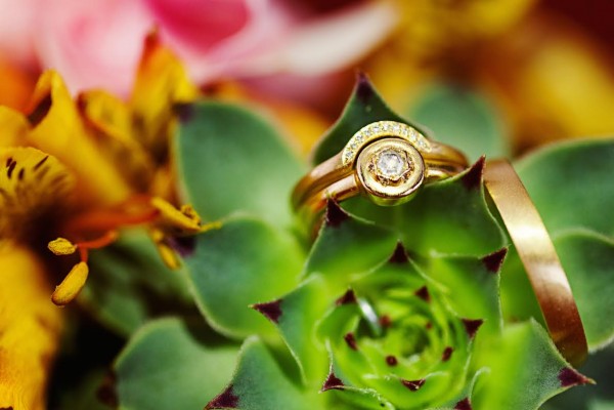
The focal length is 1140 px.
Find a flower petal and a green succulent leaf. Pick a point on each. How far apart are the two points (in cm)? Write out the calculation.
Flower petal: pixel (72, 140), depth ≈ 12.0 cm
Green succulent leaf: pixel (442, 217), depth ≈ 11.6 cm
Difference in the image plane ≈ 3.9 cm
Depth difference = 12.0 - 11.6 = 0.4 cm
Total distance = sqrt(difference in the image plane^2 + depth difference^2) = sqrt(3.9^2 + 0.4^2) = 3.9 cm
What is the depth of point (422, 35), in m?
0.156
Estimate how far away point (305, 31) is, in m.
0.154
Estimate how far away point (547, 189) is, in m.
0.123
